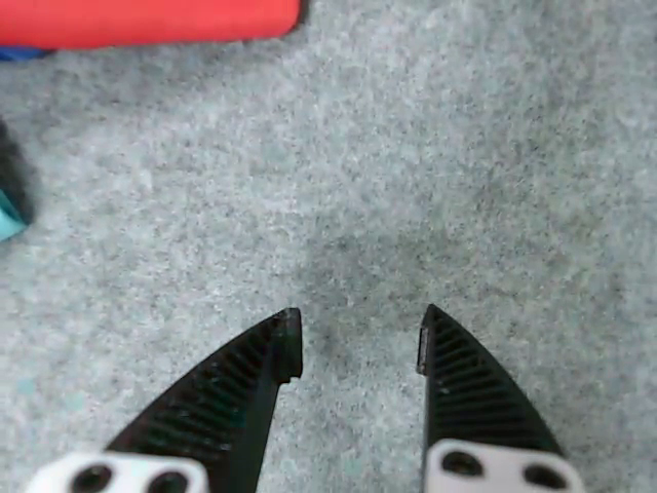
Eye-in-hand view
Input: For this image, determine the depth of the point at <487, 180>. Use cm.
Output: 13.9
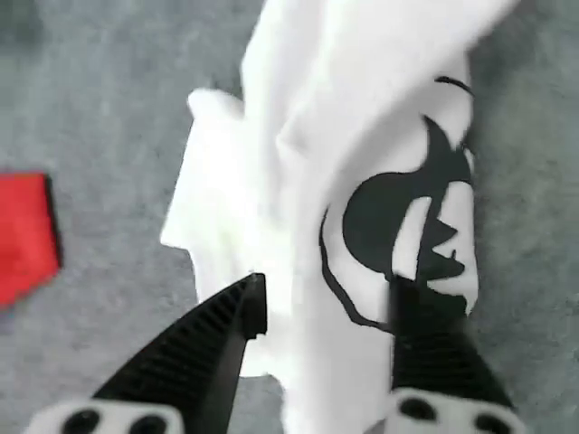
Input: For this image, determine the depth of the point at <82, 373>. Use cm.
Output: 19.3
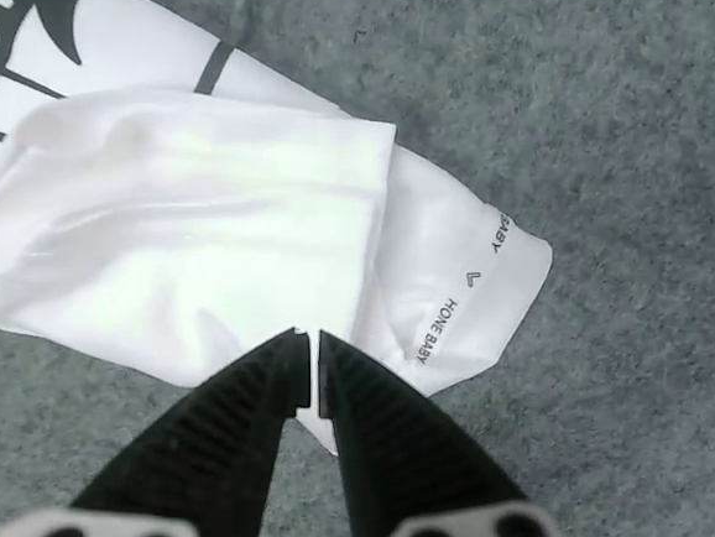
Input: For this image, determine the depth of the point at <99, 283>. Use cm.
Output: 17.0
